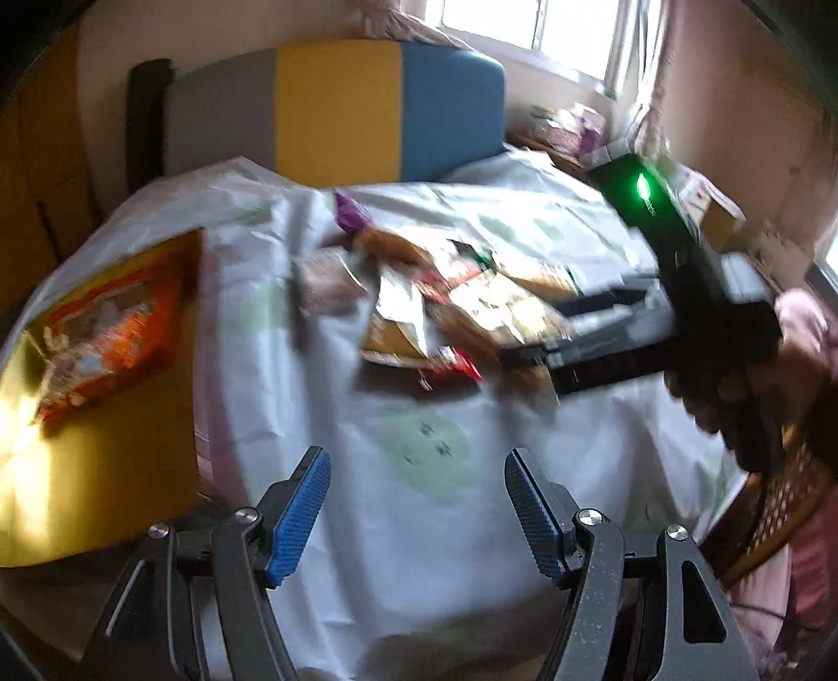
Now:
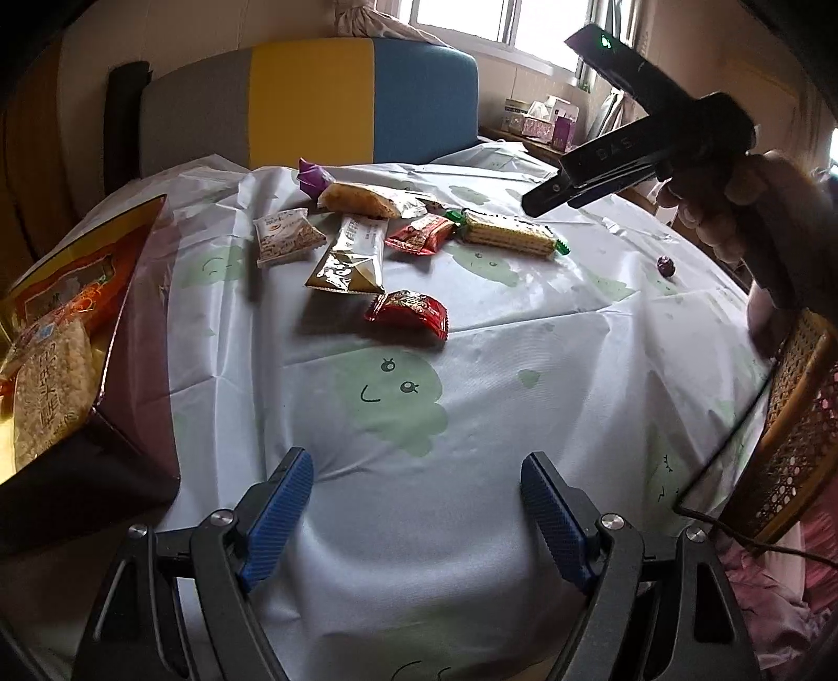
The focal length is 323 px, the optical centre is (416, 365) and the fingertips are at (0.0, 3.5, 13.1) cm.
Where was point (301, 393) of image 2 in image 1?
[355, 451]
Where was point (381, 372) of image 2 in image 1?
[421, 436]
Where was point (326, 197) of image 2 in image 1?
[364, 241]
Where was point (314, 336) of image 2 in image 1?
[364, 398]
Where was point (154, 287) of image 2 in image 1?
[205, 331]
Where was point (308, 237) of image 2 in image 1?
[351, 290]
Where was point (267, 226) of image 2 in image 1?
[309, 269]
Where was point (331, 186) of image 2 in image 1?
[369, 230]
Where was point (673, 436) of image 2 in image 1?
[656, 489]
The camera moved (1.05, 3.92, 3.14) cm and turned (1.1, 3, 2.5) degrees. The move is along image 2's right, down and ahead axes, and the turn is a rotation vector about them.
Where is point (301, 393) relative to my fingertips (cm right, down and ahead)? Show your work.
In image 1: (355, 451)
Lens distortion: small
Without the rotation = (355, 451) rotated by (-1.1, -3, -2.5) degrees = (341, 462)
Disparity in y = 462 − 393 = 69 px
Pixels from centre = 462 − 365 = 97 px
Depth = (focal length × move down − pixels from centre × move ahead) / disparity = (323 × 3.92 − 97 × 3.14) / 69 = (1266.16 − 304.58) / 69 = 961.58 / 69 = 13.9 cm
Right of the camera ≈ -5.2 cm
Down from the camera ≈ 1.3 cm
Offset = (right, down, depth) − fingertips = (-5.2, 1.3, 13.9) − (0.0, 3.5, 13.1) = (-5.2, -2.2, 0.8) cm
If I closed now, would that point be between the fingertips? no
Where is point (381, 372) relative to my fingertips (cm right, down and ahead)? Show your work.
In image 1: (421, 436)
Lens distortion: small
Without the rotation = (421, 436) rotated by (-1.1, -3, -2.5) degrees = (407, 443)
Disparity in y = 443 − 372 = 71 px
Pixels from centre = 443 − 365 = 78 px
Depth = (focal length × move down − pixels from centre × move ahead) / disparity = (323 × 3.92 − 78 × 3.14) / 71 = (1266.16 − 244.92) / 71 = 1021.24 / 71 = 14.4 cm
Right of the camera = (x − centre x) × depth / focal length = (381 − 416) × 14.4 / 323 = -1.6 cm
Down from the camera = (y − centre y) × depth / focal length = (372 − 365) × 14.4 / 323 = 0.3 cm
Offset = (right, down, depth) − fingertips = (-1.6, 0.3, 14.4) − (0.0, 3.5, 13.1) = (-1.6, -3.2, 1.3) cm
If I closed now, would that point be between the fingertips? no
